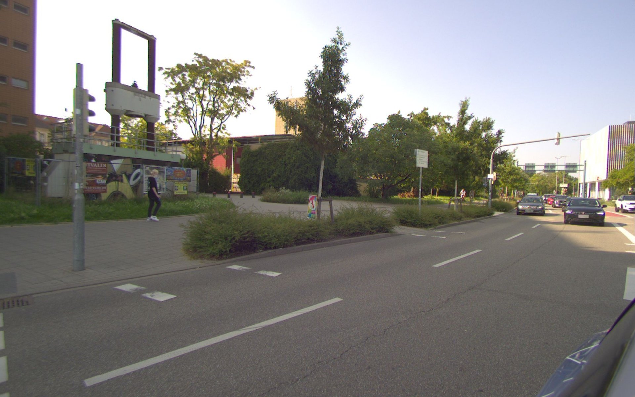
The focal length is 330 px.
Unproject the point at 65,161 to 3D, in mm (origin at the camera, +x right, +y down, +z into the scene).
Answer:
(-10797, -1367, 14294)

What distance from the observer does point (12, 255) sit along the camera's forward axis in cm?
636

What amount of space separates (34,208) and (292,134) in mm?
9129

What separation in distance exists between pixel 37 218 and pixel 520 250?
46.4 feet

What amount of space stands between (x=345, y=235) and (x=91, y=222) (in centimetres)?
800

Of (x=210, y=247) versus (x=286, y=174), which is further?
(x=286, y=174)

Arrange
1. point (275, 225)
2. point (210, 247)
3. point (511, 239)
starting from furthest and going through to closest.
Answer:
point (511, 239)
point (275, 225)
point (210, 247)

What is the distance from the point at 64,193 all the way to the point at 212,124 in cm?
3086

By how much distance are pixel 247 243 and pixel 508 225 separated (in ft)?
45.4

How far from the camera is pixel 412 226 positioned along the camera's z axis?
14002 mm

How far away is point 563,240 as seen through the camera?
10.6 m

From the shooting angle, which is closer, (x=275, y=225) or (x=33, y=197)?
(x=275, y=225)

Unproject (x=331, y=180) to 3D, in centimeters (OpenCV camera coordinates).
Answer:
(205, -146, 3608)

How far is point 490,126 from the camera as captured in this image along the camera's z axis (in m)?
77.0

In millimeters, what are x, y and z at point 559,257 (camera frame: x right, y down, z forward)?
(5808, 1432, 7739)

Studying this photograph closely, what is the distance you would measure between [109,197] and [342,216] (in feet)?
32.8

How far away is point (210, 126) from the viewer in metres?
41.1

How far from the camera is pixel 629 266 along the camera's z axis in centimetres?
679

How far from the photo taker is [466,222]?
1730 cm

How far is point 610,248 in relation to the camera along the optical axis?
9.07 metres

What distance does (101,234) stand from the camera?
8752 mm

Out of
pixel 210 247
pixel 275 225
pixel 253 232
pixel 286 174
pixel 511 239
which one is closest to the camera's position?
pixel 210 247

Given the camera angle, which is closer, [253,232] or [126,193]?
[253,232]
